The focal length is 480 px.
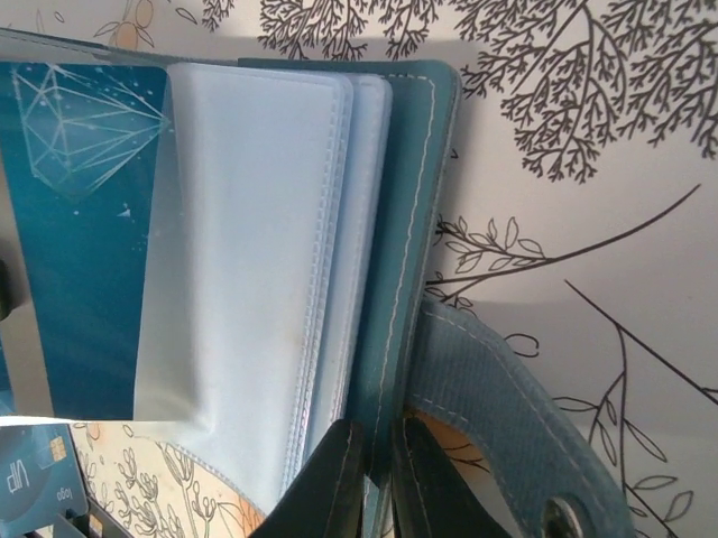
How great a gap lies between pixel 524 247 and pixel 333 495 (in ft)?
0.16

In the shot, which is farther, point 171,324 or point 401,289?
point 171,324

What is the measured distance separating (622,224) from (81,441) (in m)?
0.19

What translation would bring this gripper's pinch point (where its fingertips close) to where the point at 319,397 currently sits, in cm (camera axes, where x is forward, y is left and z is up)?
(0.0, 1.3, 0.9)

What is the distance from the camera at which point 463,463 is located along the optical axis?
3.52 inches

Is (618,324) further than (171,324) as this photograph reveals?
No

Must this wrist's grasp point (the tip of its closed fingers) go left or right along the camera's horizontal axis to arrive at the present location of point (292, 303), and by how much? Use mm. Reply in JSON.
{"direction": "left", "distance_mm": 18}

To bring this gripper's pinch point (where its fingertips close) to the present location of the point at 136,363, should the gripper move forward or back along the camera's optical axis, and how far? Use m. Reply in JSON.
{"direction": "forward", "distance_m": 0.027}

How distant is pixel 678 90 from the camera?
66 mm

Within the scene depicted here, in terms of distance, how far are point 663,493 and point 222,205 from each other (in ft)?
0.31

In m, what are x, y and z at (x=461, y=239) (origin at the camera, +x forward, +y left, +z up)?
(0.087, -0.019, 0.005)

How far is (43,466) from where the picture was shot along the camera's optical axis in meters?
0.20

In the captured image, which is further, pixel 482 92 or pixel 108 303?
pixel 108 303

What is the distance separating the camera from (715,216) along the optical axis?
6.5 centimetres

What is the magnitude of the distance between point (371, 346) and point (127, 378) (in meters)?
0.07

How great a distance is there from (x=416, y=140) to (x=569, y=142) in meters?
0.03

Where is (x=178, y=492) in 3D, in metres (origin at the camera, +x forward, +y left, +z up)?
(0.146, 0.054, -0.068)

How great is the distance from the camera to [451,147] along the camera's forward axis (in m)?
0.09

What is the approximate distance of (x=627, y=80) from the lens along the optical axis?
0.07 m

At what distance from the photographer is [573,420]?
0.08 metres

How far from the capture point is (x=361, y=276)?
89 mm

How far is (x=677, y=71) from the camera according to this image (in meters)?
0.07

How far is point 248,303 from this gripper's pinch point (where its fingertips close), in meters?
0.04

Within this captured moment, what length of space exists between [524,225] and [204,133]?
0.222ft

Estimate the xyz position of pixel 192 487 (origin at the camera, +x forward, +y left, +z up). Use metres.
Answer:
(0.141, 0.049, -0.064)
